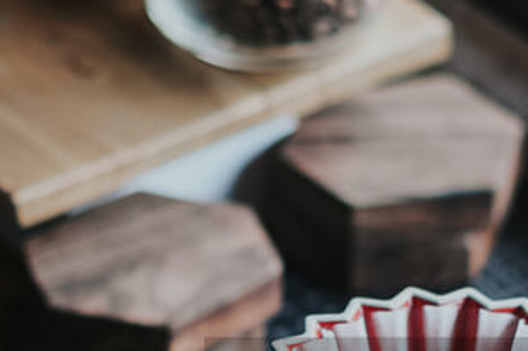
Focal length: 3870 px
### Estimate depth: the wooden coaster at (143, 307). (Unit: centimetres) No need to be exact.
roughly 136 cm

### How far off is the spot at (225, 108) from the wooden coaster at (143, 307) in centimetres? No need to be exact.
roughly 9 cm

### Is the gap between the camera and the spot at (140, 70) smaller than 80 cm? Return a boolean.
false

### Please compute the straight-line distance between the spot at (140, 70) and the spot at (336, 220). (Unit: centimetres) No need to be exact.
roughly 9 cm

